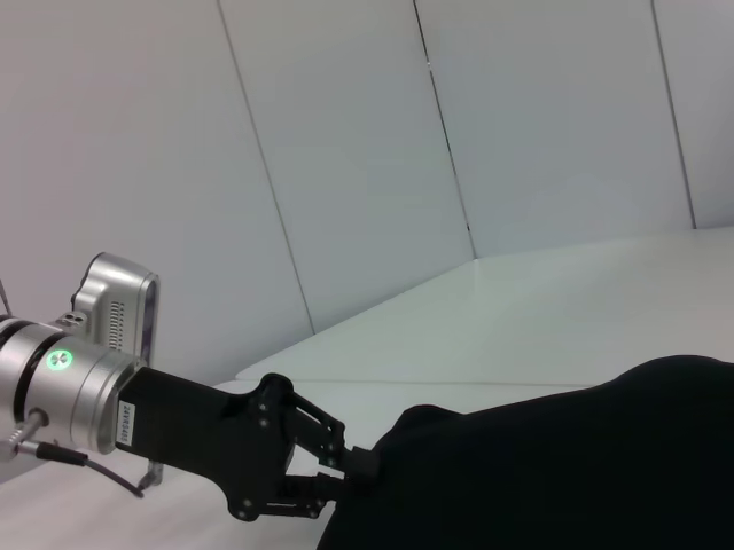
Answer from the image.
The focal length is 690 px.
The direct distance between pixel column 32, row 418 and the pale panelled wall near column 345, row 159 works out to 0.804 m.
Of pixel column 32, row 418 and the pale panelled wall near column 345, row 159, the more remote from the camera is the pale panelled wall near column 345, row 159.
Seen from the camera, of pixel column 298, row 132 and pixel column 185, row 497 the further one is pixel column 298, row 132.
